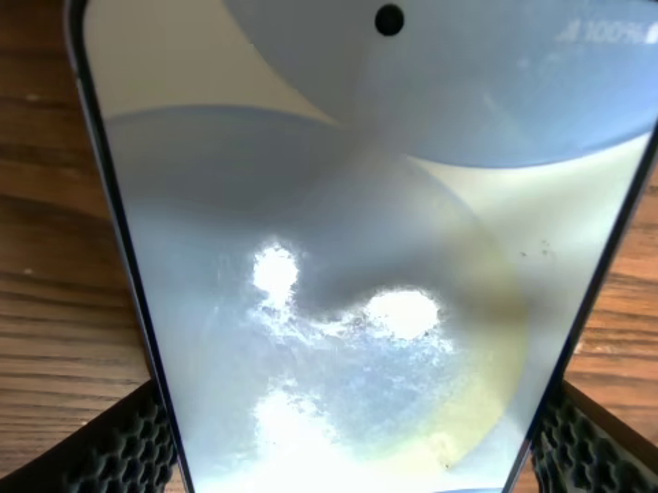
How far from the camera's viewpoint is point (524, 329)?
0.246 feet

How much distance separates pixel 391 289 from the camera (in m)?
0.07

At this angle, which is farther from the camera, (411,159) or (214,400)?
(214,400)

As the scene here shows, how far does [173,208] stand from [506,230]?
49 mm

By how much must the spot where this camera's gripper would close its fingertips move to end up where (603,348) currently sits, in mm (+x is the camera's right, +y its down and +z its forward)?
(66, -9, 12)

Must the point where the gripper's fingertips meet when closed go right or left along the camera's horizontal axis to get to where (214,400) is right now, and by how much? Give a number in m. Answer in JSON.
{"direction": "left", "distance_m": 0.024}

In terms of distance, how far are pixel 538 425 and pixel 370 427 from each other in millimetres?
34

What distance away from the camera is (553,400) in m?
0.09

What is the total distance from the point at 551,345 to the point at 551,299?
10mm

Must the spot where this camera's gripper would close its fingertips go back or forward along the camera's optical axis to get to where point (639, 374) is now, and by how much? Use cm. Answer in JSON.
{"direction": "forward", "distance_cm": 2.0}

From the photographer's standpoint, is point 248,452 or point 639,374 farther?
point 639,374

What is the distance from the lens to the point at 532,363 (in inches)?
3.11

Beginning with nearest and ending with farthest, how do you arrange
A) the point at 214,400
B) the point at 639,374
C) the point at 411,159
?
the point at 411,159 < the point at 214,400 < the point at 639,374

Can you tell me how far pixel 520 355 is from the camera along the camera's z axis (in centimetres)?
7.8

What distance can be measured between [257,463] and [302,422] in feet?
0.05

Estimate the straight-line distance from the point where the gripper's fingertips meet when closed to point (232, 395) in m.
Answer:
0.02

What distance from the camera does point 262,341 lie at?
0.08m

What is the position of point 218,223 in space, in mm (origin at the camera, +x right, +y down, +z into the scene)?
(-16, -3, 66)

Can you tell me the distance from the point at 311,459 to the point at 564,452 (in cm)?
4.9

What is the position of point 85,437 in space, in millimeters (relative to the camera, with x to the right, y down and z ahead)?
(-37, 29, 69)

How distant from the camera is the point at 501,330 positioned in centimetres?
7.5

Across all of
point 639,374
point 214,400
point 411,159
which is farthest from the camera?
point 639,374

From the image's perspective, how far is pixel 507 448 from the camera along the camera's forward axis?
8.9 cm

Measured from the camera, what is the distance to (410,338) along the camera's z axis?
3.00 inches

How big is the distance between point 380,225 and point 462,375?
0.03 meters

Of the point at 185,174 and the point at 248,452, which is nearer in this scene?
the point at 185,174

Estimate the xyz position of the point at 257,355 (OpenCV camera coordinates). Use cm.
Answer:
(-1.3, 1.9, 7.8)
